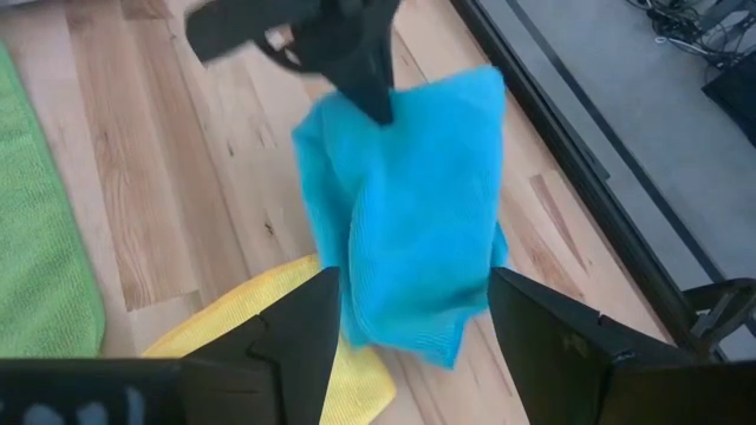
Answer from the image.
To be in line with the green towel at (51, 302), the fingertips should slide 21.6 centimetres left.
Along where the gripper points, the separation between its tips and the green towel is 10.5 centimetres.
